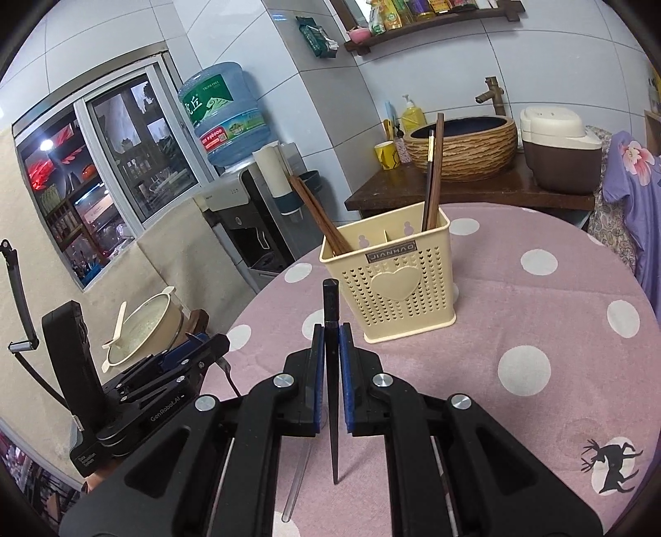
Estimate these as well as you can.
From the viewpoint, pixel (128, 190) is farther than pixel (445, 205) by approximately 7 inches.
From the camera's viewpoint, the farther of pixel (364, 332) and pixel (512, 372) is pixel (364, 332).
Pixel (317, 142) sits 32 inches from the camera.
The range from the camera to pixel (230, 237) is 40 inches.
